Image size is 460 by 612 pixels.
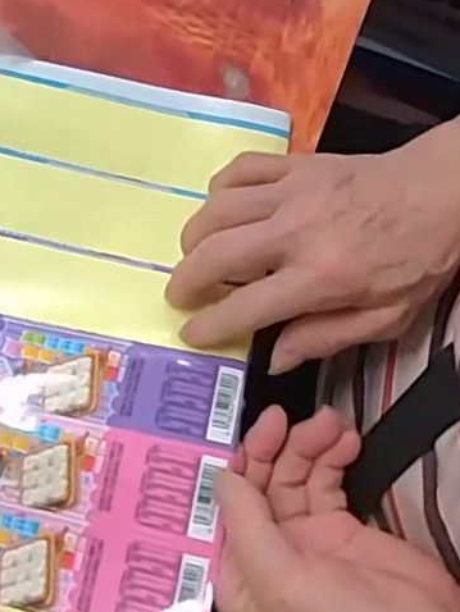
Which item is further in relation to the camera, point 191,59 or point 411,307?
point 191,59

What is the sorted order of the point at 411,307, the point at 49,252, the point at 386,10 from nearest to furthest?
the point at 411,307, the point at 49,252, the point at 386,10

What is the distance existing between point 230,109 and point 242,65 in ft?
0.104

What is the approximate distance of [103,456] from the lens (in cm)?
33.2

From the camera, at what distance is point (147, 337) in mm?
355

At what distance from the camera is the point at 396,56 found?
852 millimetres

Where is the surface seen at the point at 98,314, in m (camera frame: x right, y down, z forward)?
(-0.064, 0.003, 0.356)

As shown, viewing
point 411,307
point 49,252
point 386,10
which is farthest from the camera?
point 386,10

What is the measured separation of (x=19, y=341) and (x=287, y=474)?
139mm

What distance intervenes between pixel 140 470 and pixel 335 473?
92 mm

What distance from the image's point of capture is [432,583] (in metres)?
0.311

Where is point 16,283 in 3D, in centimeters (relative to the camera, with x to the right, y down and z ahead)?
(-10.5, -1.2, 35.8)

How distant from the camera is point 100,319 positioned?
356 millimetres

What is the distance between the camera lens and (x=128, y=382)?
0.343 m

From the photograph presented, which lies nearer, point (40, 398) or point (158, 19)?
point (40, 398)

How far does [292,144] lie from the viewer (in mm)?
383

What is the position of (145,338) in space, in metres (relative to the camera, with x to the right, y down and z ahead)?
(-0.041, 0.015, 0.355)

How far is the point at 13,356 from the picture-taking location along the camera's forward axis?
1.135 feet

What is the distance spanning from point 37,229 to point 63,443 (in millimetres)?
105

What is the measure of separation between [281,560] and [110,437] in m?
0.089

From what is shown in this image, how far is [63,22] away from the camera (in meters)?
0.379

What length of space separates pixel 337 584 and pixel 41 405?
0.476 feet
